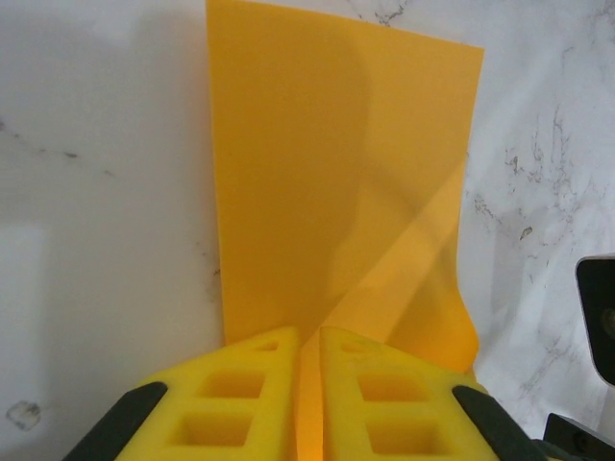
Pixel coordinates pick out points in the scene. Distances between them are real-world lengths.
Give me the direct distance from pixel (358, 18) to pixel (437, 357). Looks like 12.2 cm.
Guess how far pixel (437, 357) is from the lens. Looks like 14.6 cm.
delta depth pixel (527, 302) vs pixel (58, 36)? 15.4 cm, approximately.
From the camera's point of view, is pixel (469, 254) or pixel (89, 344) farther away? It would be pixel (469, 254).
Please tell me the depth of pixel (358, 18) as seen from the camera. Roughly 8.9 cm from the viewpoint.
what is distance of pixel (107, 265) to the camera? Depth: 6.3 cm.
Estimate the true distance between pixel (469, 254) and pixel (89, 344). The distance is about 13.4 cm.
